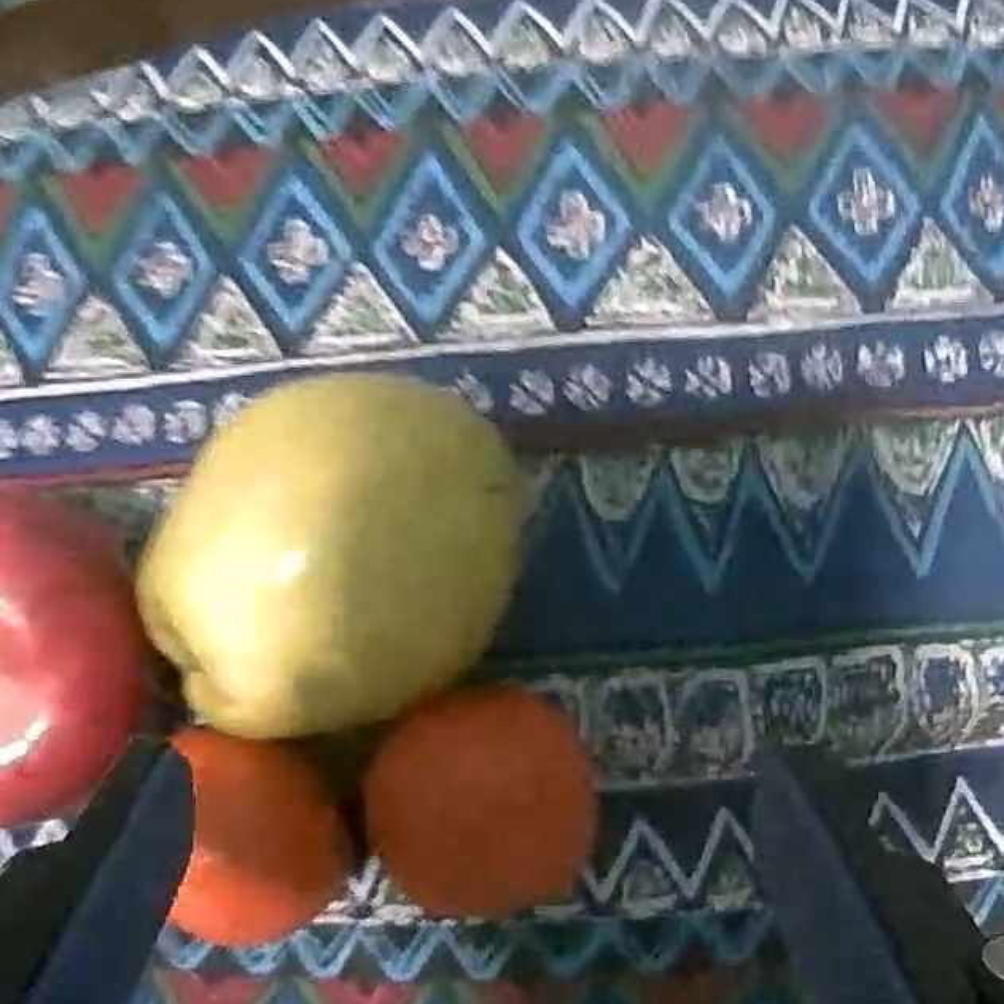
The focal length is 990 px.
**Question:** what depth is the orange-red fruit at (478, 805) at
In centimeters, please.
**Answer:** 17.1 cm

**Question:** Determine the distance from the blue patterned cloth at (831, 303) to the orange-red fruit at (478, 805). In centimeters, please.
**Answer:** 14.2 cm

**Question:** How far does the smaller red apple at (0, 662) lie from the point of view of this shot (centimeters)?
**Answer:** 17.4 cm

